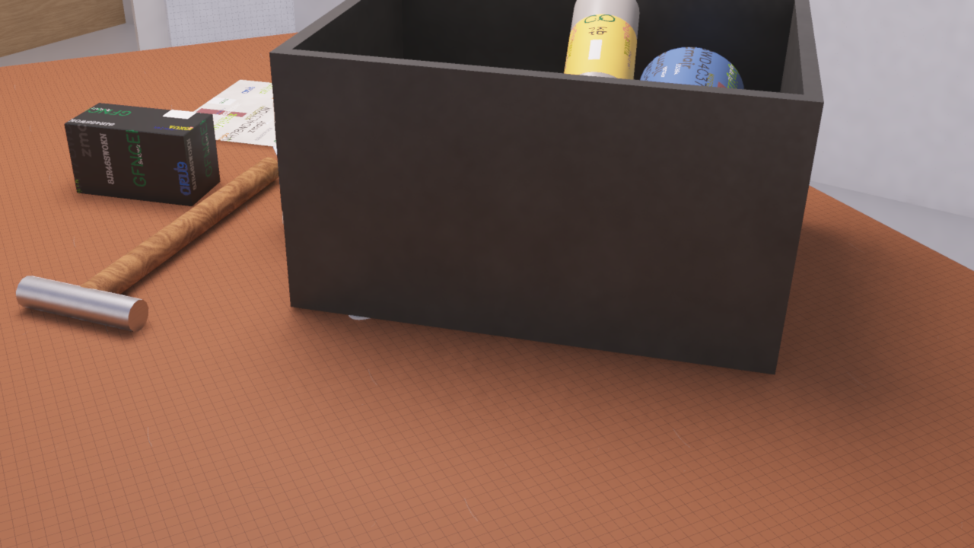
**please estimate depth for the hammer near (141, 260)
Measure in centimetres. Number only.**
91.1

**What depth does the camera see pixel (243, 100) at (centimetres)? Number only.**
133.6

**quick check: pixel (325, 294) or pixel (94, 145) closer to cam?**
pixel (325, 294)

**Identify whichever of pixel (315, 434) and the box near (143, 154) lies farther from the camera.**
box near (143, 154)

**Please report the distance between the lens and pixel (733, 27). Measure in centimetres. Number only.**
97.3

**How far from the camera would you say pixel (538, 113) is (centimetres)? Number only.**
75.1

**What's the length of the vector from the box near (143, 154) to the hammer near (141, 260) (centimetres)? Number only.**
17.5

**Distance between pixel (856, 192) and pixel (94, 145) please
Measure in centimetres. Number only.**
290.9

